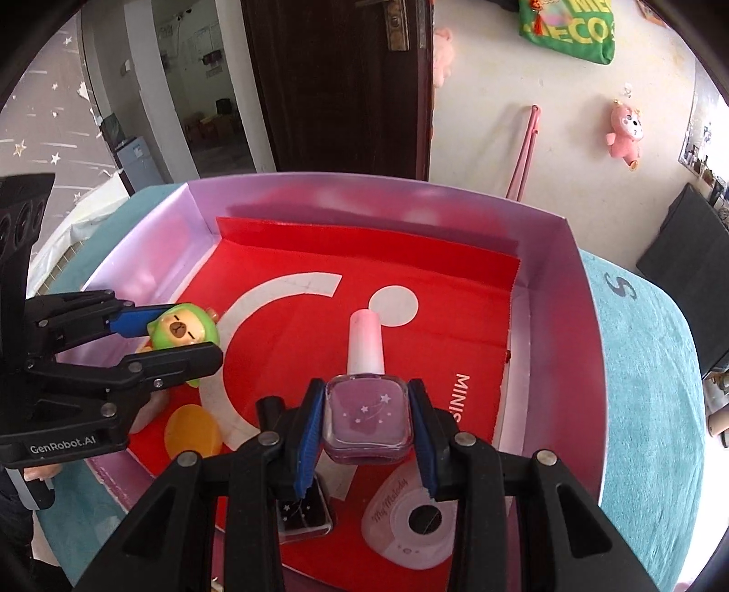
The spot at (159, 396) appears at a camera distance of 5 inches.
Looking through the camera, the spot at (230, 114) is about 107 inches away.
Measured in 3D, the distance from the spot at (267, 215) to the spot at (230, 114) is 159 inches.
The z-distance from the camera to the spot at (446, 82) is 27 inches.
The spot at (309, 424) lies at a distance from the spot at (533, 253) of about 6 inches.
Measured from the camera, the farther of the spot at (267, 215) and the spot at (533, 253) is the spot at (267, 215).
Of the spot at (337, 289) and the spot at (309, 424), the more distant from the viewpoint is the spot at (337, 289).
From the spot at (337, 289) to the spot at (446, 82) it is 39 inches.
